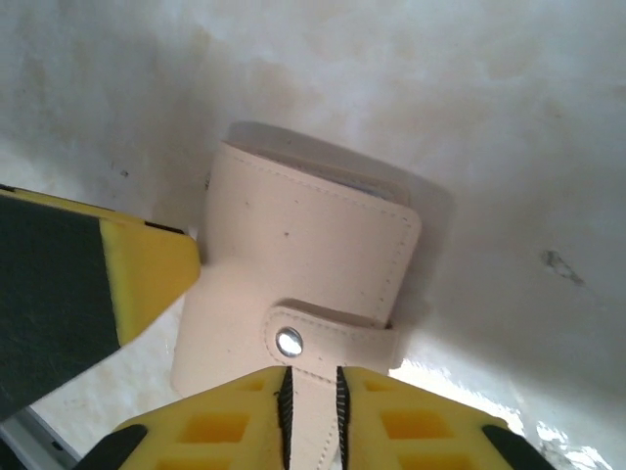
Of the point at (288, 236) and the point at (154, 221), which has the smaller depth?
point at (288, 236)
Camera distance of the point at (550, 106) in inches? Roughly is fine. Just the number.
4
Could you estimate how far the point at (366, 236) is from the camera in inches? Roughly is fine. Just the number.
4
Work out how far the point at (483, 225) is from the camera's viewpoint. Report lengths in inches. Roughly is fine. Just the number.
4
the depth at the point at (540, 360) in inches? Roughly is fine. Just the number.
4
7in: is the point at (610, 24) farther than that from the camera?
Nope
